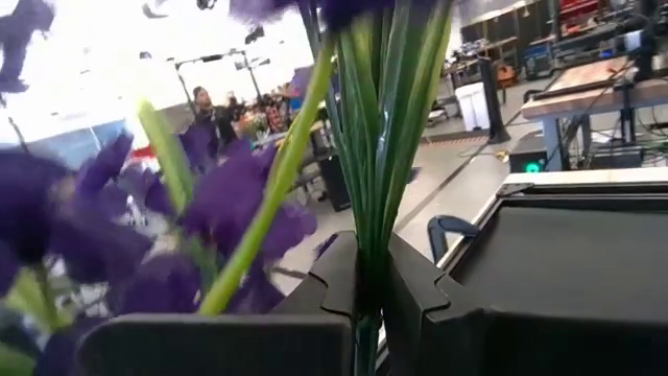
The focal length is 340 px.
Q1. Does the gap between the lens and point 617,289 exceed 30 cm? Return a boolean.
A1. true

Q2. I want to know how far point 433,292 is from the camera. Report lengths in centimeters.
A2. 6.6 cm

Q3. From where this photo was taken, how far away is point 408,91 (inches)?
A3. 3.4 in

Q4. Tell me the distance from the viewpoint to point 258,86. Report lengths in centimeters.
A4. 407.5 cm

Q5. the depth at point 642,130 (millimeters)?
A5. 2284 mm

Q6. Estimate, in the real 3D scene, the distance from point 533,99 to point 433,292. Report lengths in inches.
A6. 71.2 in

